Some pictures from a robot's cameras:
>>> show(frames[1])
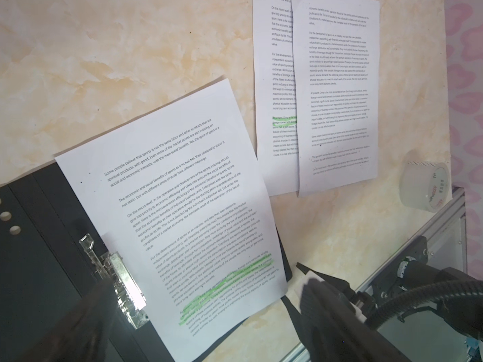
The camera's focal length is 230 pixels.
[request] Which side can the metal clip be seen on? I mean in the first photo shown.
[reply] left
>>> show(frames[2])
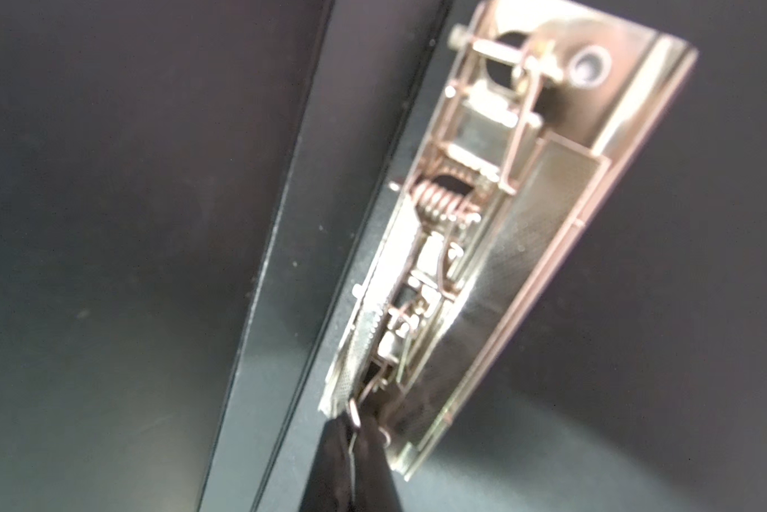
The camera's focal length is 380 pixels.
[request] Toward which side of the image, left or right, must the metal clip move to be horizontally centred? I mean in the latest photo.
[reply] left
